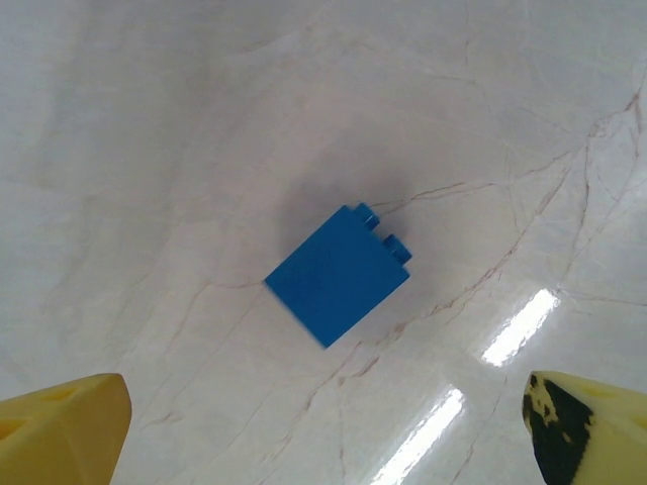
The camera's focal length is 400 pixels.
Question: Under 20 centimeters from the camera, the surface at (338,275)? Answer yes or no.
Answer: Yes

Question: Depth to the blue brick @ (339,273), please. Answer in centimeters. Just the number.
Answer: 13.1

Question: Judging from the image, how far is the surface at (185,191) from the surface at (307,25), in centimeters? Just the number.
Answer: 8.3

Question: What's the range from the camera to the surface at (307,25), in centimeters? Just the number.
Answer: 15.4

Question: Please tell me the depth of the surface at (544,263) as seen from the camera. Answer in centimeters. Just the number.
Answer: 15.1

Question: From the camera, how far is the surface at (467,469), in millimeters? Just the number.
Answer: 162

